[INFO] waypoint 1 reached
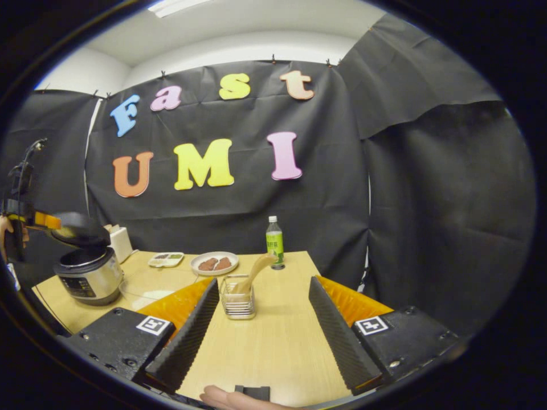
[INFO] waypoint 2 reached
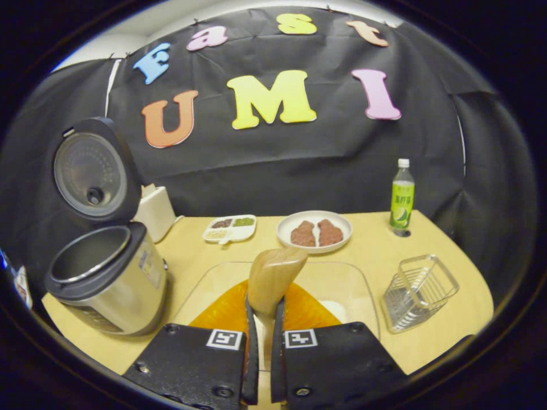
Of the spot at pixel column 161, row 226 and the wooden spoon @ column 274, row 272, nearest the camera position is the wooden spoon @ column 274, row 272.
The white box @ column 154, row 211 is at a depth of 524 mm.
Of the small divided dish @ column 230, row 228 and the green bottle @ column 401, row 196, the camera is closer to the green bottle.
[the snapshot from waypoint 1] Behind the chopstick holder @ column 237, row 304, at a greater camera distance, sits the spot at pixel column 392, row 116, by 259 mm.
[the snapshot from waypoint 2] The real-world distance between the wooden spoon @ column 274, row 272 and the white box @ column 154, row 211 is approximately 587 mm.
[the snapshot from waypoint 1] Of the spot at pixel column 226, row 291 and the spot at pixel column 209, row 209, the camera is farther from the spot at pixel column 209, row 209.
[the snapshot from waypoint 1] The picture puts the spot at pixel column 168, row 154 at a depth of 935 mm.
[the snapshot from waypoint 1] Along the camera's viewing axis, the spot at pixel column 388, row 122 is 676 mm out.
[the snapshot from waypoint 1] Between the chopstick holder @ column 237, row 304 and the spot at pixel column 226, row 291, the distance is 47 mm.
